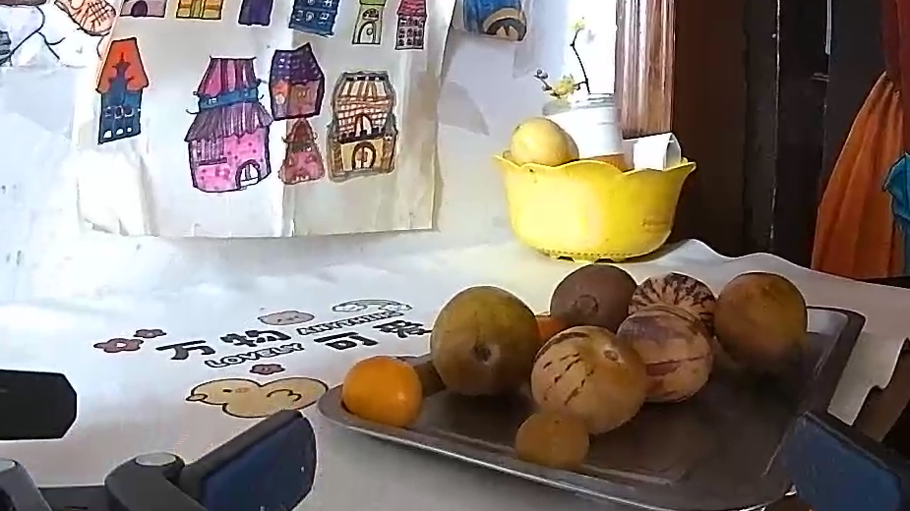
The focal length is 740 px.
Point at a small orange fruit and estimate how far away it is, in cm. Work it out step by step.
Location: (552, 439)
Endpoints: (517, 431), (589, 449)
Size in the image = √((589 − 517)² + (449 − 431)²) = 74 px
Real size ≈ 2.7 cm
Depth = focal length × real size ÷ size in the image = 740 × 2.7 ÷ 74 = 27.0 cm
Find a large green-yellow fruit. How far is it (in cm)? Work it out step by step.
Location: (487, 341)
Endpoints: (485, 286), (485, 395)
Size in the image = 395 − 286 = 109 px
Real size ≈ 5.3 cm
Depth = focal length × real size ÷ size in the image = 740 × 5.3 ÷ 109 = 36.0 cm
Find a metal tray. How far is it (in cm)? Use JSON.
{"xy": [741, 452], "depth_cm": 28.3}
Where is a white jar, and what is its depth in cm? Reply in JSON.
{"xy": [590, 124], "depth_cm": 72.0}
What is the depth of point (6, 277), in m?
0.43
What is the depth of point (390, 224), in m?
0.70
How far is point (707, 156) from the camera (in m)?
0.91
